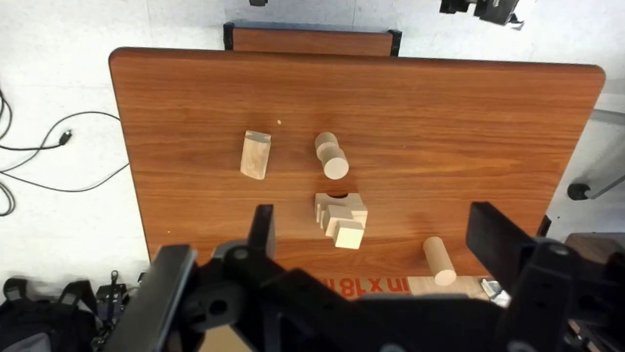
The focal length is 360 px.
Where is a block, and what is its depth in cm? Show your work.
Location: (257, 142)
Opposite edges: (251, 177), (259, 132)
Size in the image = sqrt((259 - 251)^2 + (177 - 132)^2) = 46 px
Physical size ≈ 5.6 cm
Depth = focal length * physical size / size in the image = 360 * 5.6 / 46 = 43.8 cm
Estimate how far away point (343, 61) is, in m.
0.419
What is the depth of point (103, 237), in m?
1.457
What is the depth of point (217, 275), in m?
0.110
